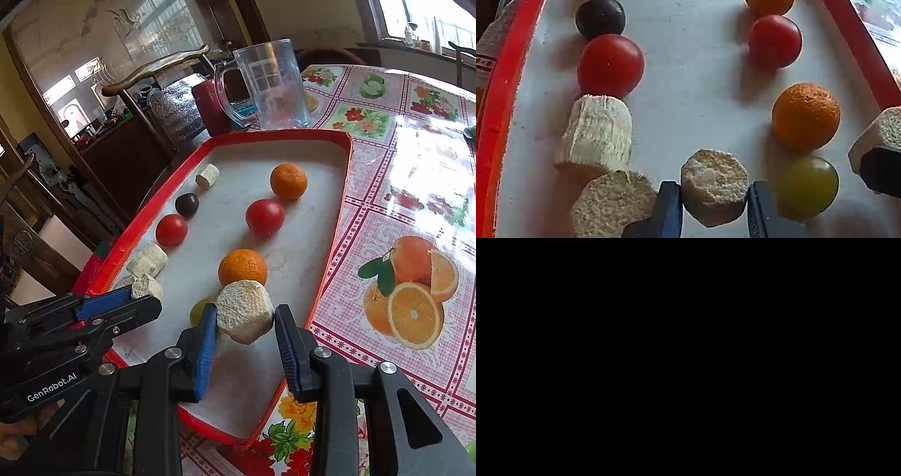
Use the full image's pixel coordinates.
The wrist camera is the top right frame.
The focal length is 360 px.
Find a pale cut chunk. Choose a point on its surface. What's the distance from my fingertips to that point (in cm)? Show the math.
Where the fingertips would meet: pixel (712, 193), depth ≈ 13.1 cm
Pale cut chunk: pixel (715, 194), depth ≈ 11.2 cm
Forward = object depth − fingertip depth = 11.2 − 13.1 = -1.9 cm
Right of the fingertips ≈ 0.1 cm
Down from the fingertips ≈ -0.4 cm
Distance = √(forward² + right² + down²) = √((-1.9)² + 0.1² + (-0.4)²) = 1.9 cm
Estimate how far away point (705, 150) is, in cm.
12.3
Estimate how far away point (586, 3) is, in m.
0.18
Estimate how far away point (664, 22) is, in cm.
21.8
